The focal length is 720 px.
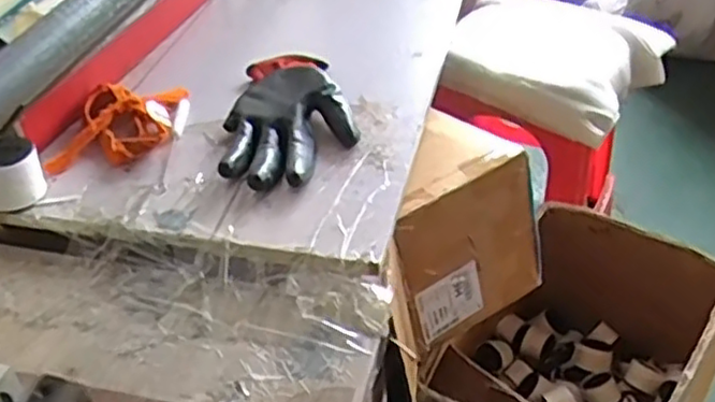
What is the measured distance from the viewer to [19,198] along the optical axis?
0.611 meters

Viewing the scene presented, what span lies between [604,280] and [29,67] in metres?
0.913

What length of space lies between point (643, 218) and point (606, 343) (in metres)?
0.542

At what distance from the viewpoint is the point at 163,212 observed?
602 mm

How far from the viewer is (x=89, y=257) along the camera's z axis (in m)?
0.588

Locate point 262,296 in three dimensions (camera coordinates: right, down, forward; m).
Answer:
(-0.072, 0.072, 0.542)

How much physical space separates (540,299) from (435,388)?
432mm

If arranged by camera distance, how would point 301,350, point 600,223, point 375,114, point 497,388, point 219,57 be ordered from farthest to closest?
point 600,223 → point 497,388 → point 219,57 → point 375,114 → point 301,350

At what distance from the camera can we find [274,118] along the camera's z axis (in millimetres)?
660

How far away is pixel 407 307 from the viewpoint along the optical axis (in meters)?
0.836

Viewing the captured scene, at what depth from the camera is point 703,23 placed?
215.5cm

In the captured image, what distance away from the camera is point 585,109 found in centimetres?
118.3

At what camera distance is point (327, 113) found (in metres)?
0.684

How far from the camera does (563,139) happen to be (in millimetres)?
1221

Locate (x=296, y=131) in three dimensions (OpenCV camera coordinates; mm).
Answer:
(-55, -63, 657)

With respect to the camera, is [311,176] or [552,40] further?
[552,40]

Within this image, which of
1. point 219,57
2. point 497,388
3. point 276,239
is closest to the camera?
point 276,239

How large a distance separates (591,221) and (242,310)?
74.8 centimetres

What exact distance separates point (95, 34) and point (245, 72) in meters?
0.154

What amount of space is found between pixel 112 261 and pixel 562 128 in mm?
848

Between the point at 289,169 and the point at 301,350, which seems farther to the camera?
the point at 289,169

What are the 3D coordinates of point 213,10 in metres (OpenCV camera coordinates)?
(-0.184, -0.243, 0.916)

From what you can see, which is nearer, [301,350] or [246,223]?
[301,350]
